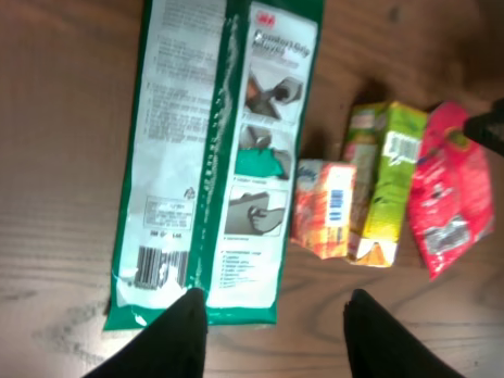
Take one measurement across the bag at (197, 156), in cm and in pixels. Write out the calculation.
Real span ≈ 12.9 cm
Endpoints: (129, 148), (294, 168)
Apparent span = √((294 − 129)² + (168 − 148)²) = 166 px
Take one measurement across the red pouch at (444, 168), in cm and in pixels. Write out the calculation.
Real span ≈ 16.3 cm
Endpoints: (437, 108), (456, 258)
Apparent span = √((456 − 437)² + (258 − 108)²) = 151 px
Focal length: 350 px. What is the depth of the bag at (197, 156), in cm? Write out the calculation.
Distance from the camera = focal length × real span / apparent span = 350 × 12.9 / 166 = 27.2 cm
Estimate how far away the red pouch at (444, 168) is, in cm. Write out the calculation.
Distance from the camera = focal length × real span / apparent span = 350 × 16.3 / 151 = 37.8 cm
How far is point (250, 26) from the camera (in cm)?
27.0
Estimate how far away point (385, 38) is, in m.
0.333
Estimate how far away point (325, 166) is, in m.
0.273
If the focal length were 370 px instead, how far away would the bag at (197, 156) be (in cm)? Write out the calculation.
Distance from the camera = focal length × real span / apparent span = 370 × 12.9 / 166 = 28.8 cm
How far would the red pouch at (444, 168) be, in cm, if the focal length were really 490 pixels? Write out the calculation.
Distance from the camera = focal length × real span / apparent span = 490 × 16.3 / 151 = 52.9 cm
